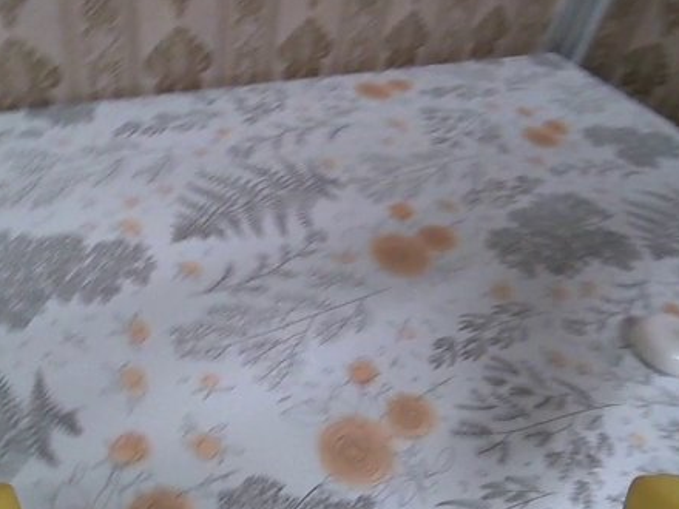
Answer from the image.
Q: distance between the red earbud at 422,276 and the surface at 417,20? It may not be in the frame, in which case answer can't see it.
can't see it
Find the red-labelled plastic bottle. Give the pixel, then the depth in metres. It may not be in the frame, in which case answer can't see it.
can't see it
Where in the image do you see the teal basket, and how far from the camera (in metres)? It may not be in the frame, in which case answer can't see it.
can't see it
